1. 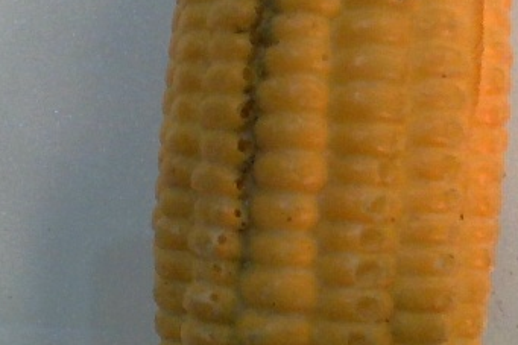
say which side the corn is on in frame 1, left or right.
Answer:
Right.
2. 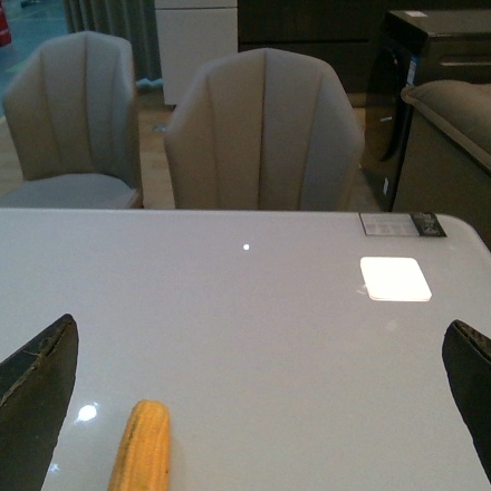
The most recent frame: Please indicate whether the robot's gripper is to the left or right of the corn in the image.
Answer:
Right.
